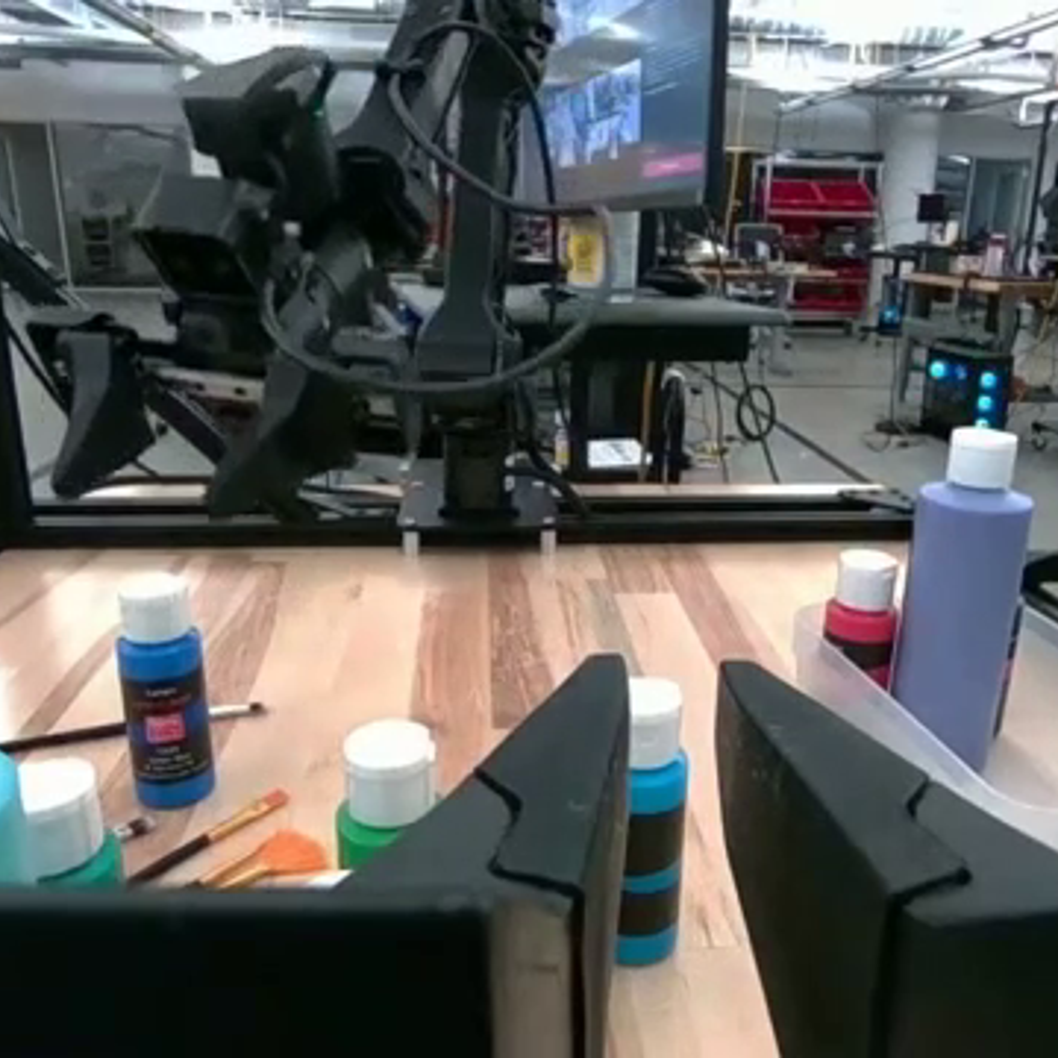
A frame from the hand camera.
**Question:** From end to end, how long is the small blue paint bottle at [157, 650]?
**Answer:** 0.104 meters

**Question:** How far is the small blue paint bottle at [157, 650] from where the picture was taken?
**Answer:** 0.402 meters

